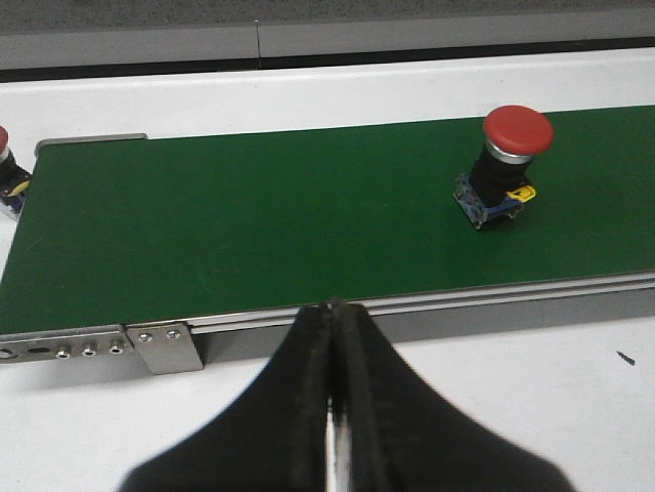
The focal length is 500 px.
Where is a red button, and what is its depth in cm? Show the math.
Pixel: (519, 130)
Opposite edges: (484, 130), (553, 130)
Size in pixels = 553 − 484 = 69 px
True size ≈ 3.7 cm
Depth = focal length × true size ÷ size in pixels = 500 × 3.7 ÷ 69 = 26.8 cm
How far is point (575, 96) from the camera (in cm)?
52.0
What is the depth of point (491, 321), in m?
0.370
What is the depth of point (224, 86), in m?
0.514
